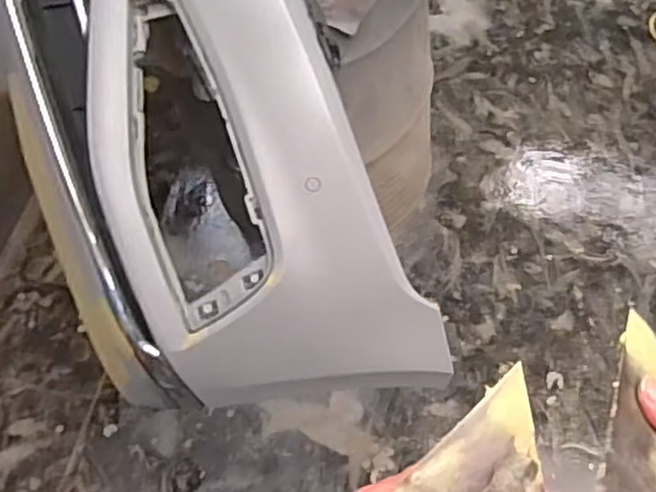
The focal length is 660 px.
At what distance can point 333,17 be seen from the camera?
112.7cm

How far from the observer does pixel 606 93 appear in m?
1.846

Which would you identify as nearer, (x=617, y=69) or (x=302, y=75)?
(x=302, y=75)

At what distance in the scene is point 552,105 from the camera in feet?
6.089

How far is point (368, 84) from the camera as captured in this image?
4.196 feet

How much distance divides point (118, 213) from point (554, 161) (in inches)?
48.49

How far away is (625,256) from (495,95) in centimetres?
64.2

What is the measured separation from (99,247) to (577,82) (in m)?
1.492

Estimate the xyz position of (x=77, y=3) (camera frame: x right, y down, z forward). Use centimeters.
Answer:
(-28.2, -28.5, 90.0)

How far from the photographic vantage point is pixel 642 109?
180.0 centimetres

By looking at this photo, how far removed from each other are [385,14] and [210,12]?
1.476ft

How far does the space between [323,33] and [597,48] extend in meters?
1.358

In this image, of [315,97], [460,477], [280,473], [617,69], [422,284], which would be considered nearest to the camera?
[460,477]

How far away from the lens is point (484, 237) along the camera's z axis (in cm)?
165.3

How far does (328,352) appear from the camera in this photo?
1074 millimetres

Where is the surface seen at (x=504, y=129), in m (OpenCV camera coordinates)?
(0.505, -0.335, 1.837)

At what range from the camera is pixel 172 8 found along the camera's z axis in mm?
893

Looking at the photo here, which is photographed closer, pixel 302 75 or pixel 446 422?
pixel 302 75

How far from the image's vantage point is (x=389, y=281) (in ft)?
3.139

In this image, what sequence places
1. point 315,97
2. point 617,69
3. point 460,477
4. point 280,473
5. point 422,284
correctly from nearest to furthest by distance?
point 460,477 → point 315,97 → point 280,473 → point 422,284 → point 617,69

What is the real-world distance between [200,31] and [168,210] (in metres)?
1.032

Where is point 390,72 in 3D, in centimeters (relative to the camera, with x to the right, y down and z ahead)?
(13.2, -34.1, 132.9)

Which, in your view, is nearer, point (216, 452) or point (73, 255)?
point (73, 255)
